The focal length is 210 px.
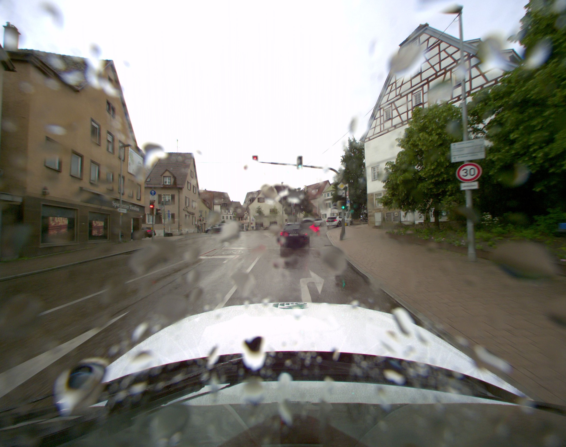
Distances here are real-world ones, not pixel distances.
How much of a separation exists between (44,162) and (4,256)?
4791 millimetres

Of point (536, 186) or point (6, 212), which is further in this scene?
point (6, 212)

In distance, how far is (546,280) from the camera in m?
4.59

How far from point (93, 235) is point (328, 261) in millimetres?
16755

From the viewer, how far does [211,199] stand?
65.4m

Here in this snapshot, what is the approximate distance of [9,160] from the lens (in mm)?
9909

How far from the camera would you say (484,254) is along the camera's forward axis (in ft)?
22.5

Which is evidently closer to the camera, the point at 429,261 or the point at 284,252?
the point at 429,261

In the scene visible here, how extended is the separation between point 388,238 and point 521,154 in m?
7.20

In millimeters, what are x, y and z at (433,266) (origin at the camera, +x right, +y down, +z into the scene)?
(4483, 1341, 6489)

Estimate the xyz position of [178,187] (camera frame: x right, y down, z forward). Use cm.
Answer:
(-1809, -577, 3544)

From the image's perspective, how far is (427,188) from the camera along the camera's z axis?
10969 millimetres

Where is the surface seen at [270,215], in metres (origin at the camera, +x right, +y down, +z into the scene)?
(-4.23, -1.63, 54.97)

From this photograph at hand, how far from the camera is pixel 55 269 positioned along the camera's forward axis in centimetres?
742

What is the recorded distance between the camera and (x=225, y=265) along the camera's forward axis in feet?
24.9

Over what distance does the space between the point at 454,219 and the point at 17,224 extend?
84.6 ft

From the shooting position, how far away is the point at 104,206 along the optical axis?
16.0 m

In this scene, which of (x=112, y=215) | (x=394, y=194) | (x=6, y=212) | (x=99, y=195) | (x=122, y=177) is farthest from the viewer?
(x=122, y=177)

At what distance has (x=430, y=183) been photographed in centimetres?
1108

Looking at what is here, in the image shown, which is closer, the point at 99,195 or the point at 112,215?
the point at 99,195

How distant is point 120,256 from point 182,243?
18.6 feet

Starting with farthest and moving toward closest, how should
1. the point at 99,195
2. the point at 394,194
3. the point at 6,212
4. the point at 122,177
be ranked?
the point at 122,177, the point at 99,195, the point at 394,194, the point at 6,212

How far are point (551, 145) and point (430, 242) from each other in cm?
520
